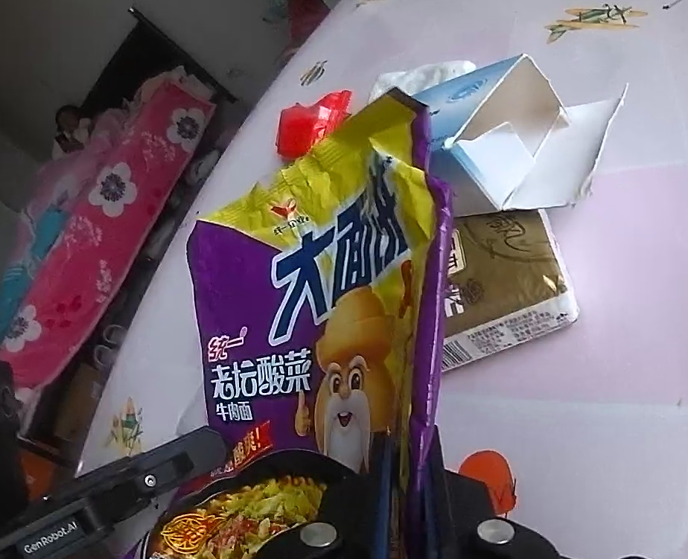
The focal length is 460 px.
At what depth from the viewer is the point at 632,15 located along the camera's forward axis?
0.190 metres

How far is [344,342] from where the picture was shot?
142mm

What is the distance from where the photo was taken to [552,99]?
0.519ft

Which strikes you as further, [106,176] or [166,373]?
[106,176]

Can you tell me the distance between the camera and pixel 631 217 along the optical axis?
130 millimetres

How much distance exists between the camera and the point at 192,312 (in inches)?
12.13

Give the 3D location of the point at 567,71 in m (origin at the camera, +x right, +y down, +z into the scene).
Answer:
(0.109, -0.110, 0.196)

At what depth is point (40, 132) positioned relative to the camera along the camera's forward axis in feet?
10.250

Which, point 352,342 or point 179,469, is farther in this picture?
point 179,469

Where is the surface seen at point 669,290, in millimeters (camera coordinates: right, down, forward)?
(93, 1, 108)

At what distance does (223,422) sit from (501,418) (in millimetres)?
125

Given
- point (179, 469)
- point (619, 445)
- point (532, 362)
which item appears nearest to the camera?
point (619, 445)

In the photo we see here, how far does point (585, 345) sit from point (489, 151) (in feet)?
0.223

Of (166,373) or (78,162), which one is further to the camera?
(78,162)

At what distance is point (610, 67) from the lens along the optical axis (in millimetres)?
177

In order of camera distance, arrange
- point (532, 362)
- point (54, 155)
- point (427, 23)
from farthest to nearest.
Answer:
point (54, 155) → point (427, 23) → point (532, 362)

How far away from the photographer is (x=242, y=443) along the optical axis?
18.3cm

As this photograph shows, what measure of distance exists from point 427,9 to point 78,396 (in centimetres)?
211.0

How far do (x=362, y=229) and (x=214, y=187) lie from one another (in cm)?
32.5

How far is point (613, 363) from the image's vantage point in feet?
0.359

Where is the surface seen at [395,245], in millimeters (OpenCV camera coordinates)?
(14, -9, 125)

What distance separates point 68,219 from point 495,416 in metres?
2.131

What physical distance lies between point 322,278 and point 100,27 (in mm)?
2809
